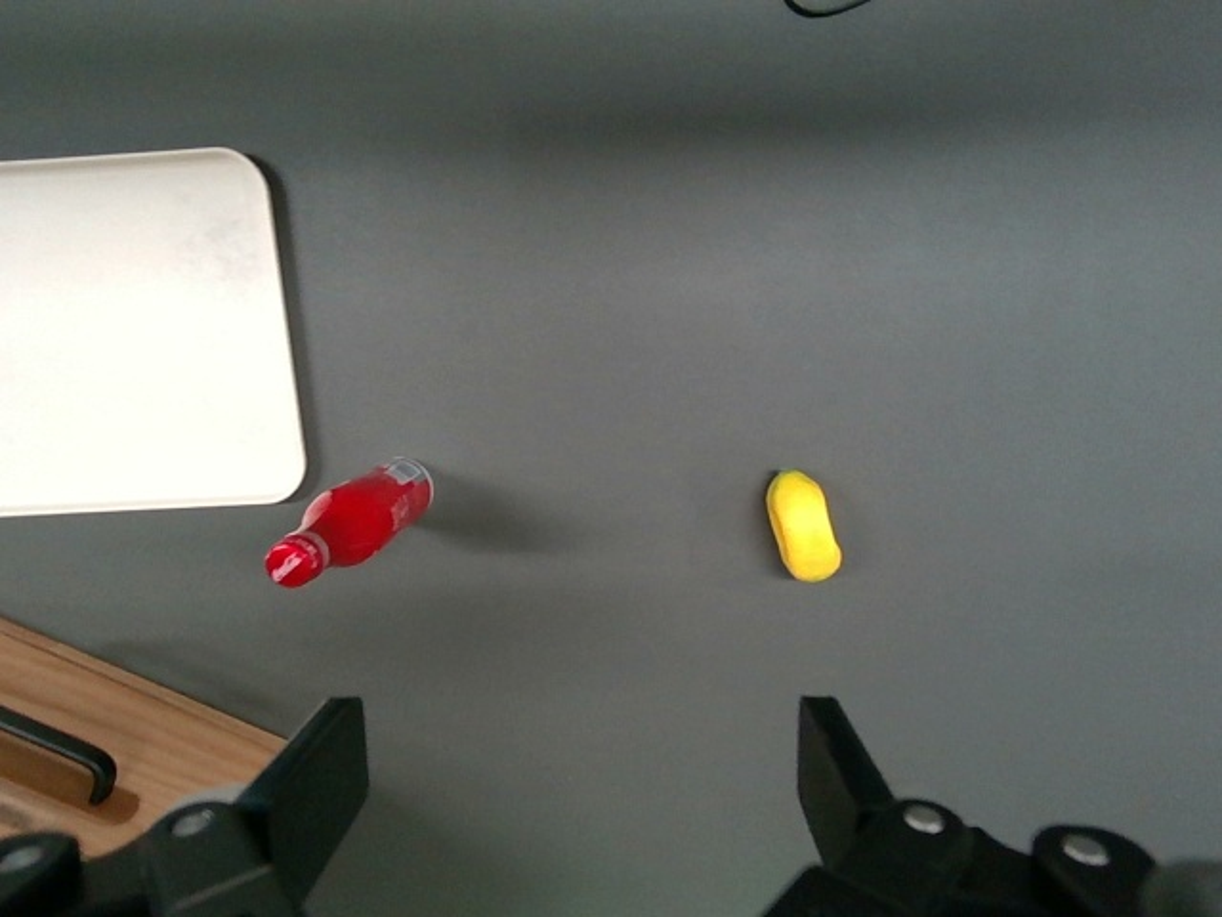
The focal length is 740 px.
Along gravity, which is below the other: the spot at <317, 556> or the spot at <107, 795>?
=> It's the spot at <107, 795>.
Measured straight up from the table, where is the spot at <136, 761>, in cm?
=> It's 8 cm up.
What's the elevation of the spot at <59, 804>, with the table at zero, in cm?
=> Its height is 13 cm.
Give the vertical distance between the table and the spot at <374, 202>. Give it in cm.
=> It's 0 cm up.
